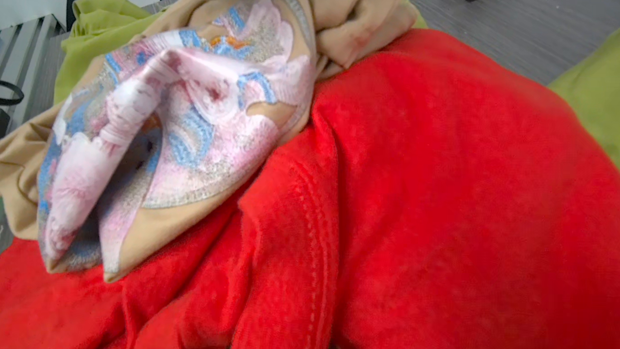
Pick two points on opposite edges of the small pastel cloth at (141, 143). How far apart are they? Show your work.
True span: about 13.0 cm
Opposite edges: (37, 223), (308, 17)
Span in the image = sqrt((308 - 37)^2 + (223 - 17)^2) = 340 px
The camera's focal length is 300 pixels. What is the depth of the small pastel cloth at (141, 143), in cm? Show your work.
Distance = focal length * true span / span in the image = 300 * 13.0 / 340 = 11.5 cm
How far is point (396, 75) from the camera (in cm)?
11.9
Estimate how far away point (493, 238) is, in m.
0.09
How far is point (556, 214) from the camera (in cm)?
9.0
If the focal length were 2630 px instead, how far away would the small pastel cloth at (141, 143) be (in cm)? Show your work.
Distance = focal length * true span / span in the image = 2630 * 13.0 / 340 = 100.6 cm
